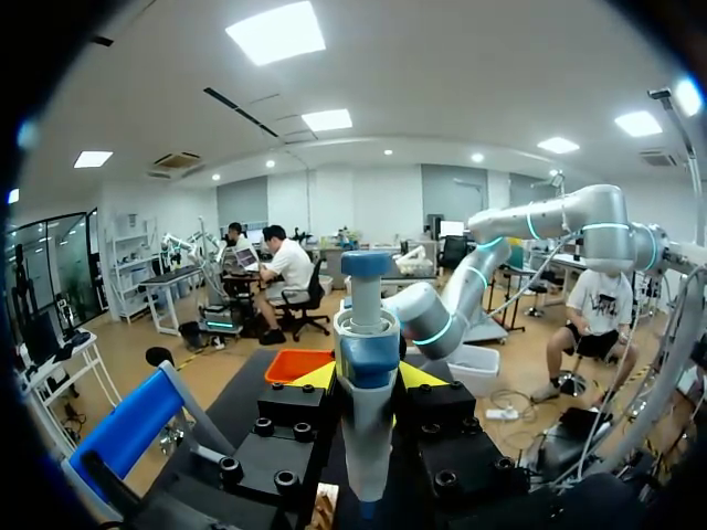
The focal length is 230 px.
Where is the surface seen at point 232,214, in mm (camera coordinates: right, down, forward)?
(-3340, -1560, 5107)

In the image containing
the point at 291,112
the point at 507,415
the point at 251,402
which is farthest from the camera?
the point at 291,112

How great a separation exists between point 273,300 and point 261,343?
20.07 inches

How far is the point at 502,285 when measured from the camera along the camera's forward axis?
12.882 ft

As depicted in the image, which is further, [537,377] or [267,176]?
[267,176]

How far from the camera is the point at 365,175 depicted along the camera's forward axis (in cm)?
495.6

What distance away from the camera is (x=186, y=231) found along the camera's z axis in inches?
167.37

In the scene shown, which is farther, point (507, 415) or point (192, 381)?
point (192, 381)

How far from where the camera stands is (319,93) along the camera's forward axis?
1882 millimetres

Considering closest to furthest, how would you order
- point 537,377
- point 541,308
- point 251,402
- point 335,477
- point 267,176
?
1. point 335,477
2. point 251,402
3. point 537,377
4. point 541,308
5. point 267,176

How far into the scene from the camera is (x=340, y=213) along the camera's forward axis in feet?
16.373

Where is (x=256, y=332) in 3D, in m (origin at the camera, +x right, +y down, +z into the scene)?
(-1.221, 0.639, 2.403)

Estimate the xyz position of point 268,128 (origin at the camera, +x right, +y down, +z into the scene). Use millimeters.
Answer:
(-1332, -2055, 2588)

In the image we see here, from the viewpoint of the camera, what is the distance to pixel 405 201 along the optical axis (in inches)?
201.15

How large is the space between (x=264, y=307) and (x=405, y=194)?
4074mm

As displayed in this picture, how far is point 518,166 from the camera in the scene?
4.061m

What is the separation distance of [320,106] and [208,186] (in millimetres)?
4265

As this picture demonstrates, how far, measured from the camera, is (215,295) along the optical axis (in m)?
2.546

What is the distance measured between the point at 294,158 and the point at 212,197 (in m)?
3.029

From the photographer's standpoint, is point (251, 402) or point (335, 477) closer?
point (335, 477)

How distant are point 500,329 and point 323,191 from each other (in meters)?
4.345

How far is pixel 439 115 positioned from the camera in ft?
8.119

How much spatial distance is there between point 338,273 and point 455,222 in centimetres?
312.5
